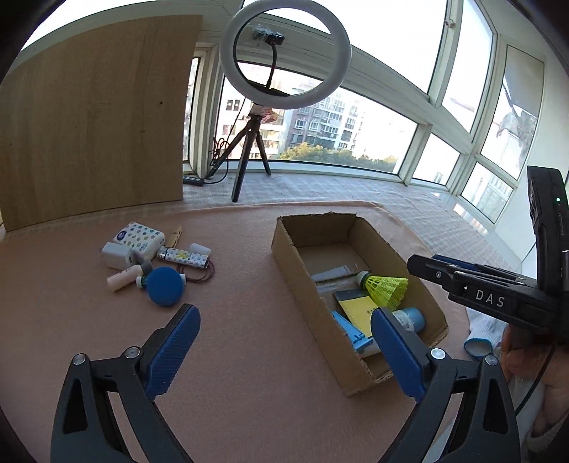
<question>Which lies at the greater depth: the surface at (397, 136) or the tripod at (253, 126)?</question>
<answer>The surface at (397, 136).</answer>
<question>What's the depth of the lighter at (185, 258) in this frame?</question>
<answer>About 29.0 centimeters.</answer>
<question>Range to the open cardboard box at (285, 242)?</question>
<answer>About 29.6 centimeters.</answer>
